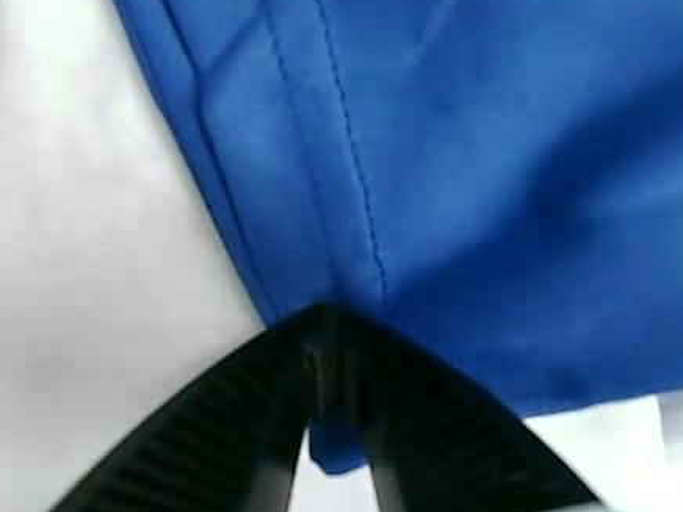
which farther the spot at pixel [124, 257] or the spot at pixel [267, 396]	the spot at pixel [124, 257]
which farther the spot at pixel [398, 389] or the spot at pixel [570, 274]	the spot at pixel [570, 274]
real distance the spot at pixel [267, 396] to the spot at pixel [124, 257]	4.8 cm
camera-to-spot at pixel [77, 434] distance	15.0 cm
the spot at pixel [44, 411] camera range	14.9 cm
sensor-to-spot at pixel [492, 243] distance	13.3 cm
